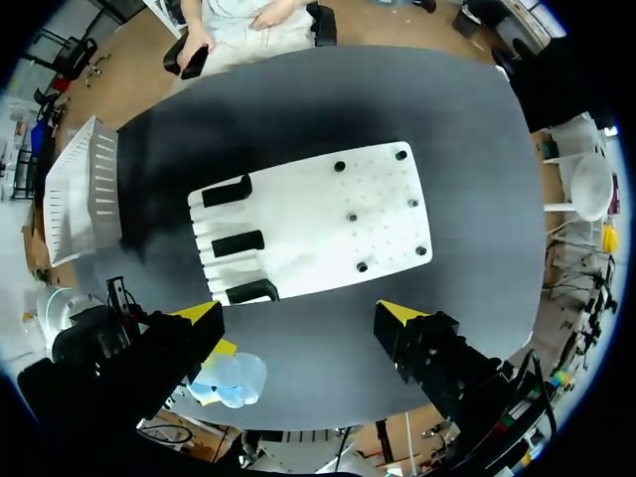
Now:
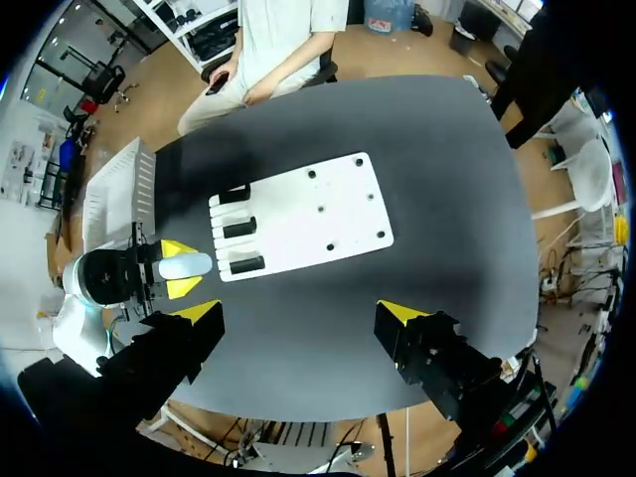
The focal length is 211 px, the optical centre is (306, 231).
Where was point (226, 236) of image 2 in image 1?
[216, 252]
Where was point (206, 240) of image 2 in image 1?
[188, 252]
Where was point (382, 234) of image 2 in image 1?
[423, 250]
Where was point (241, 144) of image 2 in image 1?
[233, 117]
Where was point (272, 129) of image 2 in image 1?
[278, 98]
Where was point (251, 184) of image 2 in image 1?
[252, 175]
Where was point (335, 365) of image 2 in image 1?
[356, 386]
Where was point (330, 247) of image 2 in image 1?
[362, 268]
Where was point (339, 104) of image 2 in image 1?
[369, 75]
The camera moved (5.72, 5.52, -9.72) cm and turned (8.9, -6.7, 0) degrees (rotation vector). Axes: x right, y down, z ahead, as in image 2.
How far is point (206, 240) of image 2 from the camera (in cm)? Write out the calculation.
Match in image 1: (188, 252)
Lens distortion: too large to triangulate
Estimated depth ≈ 36.8 cm
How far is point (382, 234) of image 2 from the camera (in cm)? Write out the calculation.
Match in image 1: (423, 250)
Lens distortion: too large to triangulate
Estimated depth ≈ 30.9 cm
